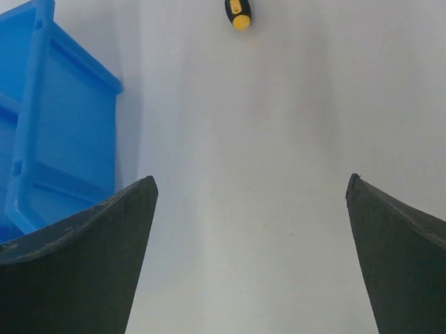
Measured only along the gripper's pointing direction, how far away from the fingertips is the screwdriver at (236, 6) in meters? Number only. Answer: 0.233
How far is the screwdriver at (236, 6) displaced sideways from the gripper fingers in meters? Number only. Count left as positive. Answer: +0.015
